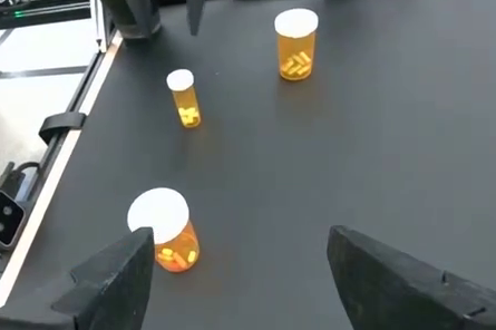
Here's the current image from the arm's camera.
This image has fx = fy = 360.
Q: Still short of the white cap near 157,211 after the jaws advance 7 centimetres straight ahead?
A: yes
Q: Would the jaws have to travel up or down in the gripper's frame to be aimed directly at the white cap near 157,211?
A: down
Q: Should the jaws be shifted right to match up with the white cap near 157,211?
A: no
